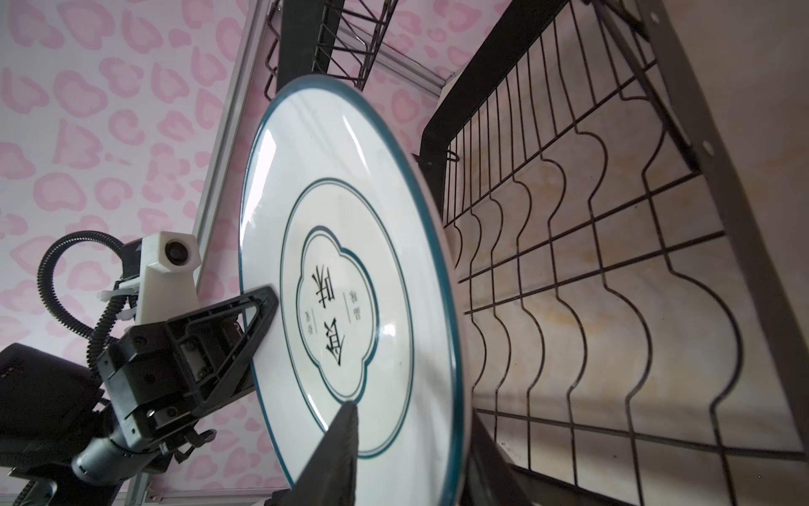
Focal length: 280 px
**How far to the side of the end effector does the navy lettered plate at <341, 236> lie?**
1.1 in left

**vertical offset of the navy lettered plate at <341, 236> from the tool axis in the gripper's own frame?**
1.5 in up

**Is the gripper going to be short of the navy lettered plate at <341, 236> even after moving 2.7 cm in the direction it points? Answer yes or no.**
yes

